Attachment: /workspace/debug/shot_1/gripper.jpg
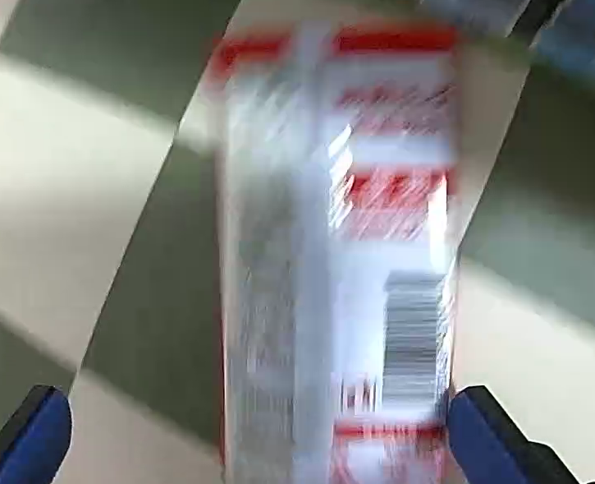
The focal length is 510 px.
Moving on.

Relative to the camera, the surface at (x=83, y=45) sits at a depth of 0.121 m.
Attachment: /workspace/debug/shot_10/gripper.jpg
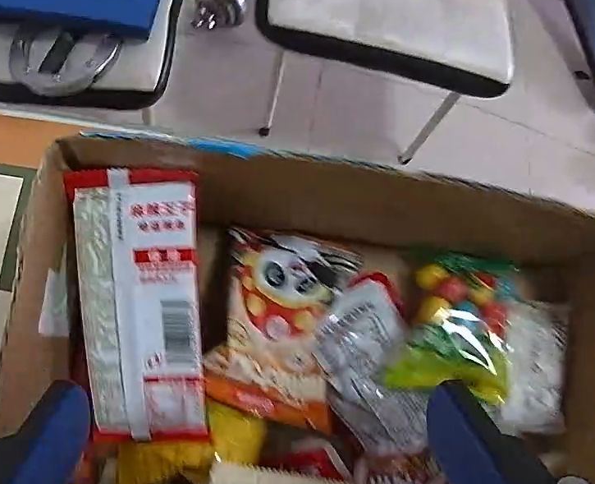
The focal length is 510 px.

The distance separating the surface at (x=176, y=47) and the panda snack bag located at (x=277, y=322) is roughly 0.961 m.
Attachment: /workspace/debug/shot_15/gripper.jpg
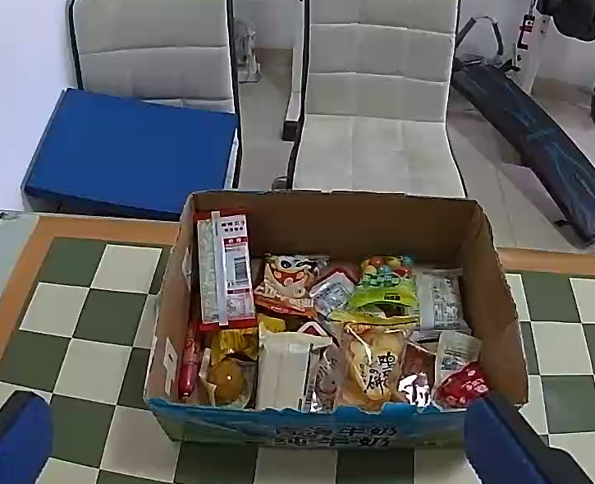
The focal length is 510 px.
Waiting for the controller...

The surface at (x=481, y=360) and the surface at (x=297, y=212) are 0.256 m apart.
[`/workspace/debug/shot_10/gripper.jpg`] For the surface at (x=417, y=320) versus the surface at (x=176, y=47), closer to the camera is the surface at (x=417, y=320).
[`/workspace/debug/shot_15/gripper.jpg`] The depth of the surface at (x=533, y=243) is 1.582 m.
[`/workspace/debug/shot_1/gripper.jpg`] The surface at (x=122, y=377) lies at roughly 0.119 m from the camera.
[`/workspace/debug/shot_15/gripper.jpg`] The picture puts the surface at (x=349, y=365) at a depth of 0.452 m.
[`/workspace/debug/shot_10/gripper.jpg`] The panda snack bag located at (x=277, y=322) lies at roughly 0.253 m from the camera.
